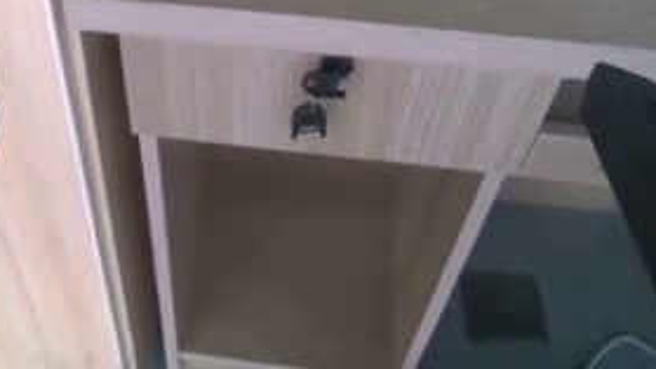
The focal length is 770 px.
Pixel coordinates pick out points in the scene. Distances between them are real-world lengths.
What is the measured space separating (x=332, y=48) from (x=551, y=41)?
0.423ft

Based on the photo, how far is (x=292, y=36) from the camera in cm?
47.1

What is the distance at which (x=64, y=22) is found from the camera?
1.562ft

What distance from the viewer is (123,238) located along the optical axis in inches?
28.40

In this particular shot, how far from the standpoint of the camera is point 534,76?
0.522 metres

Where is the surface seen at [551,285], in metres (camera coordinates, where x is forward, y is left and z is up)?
(1.202, -0.319, -0.146)

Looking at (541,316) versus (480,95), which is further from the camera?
(541,316)

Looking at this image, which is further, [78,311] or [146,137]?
[78,311]

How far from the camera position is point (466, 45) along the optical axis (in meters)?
0.477

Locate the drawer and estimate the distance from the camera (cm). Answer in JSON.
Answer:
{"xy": [238, 104], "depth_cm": 54.4}

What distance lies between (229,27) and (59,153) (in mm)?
197

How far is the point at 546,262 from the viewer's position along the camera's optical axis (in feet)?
4.013

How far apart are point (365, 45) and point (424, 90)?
7.2 centimetres

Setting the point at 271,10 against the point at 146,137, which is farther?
the point at 146,137

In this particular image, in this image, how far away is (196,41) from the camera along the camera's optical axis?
49.5 centimetres

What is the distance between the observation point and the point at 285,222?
1.071 meters

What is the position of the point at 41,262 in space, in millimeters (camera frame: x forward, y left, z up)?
(706, 273, -75)

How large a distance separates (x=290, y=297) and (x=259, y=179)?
0.182 metres
